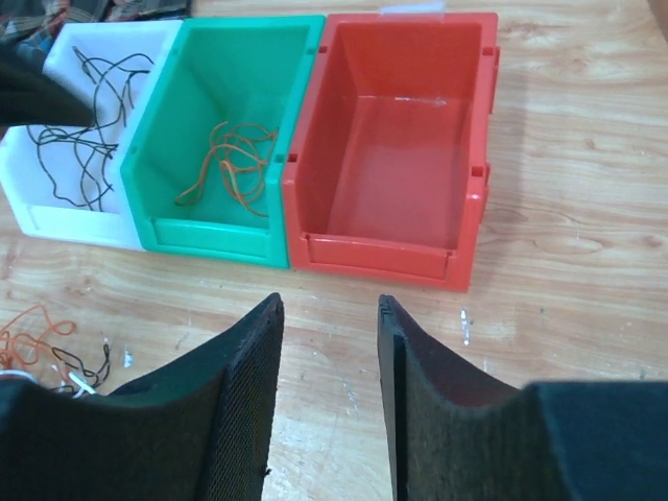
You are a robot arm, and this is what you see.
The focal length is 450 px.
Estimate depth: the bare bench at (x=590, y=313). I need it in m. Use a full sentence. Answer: The distance between the lens and the bare bench at (x=590, y=313) is 0.282 m.
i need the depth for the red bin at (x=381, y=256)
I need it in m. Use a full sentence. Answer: The camera sees the red bin at (x=381, y=256) at a depth of 0.287 m.
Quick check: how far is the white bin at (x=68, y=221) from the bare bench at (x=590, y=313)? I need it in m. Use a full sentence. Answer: The actual distance between the white bin at (x=68, y=221) and the bare bench at (x=590, y=313) is close to 0.390 m.
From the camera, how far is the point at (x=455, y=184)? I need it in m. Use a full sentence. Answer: From the viewpoint of this photo, the point at (x=455, y=184) is 0.335 m away.
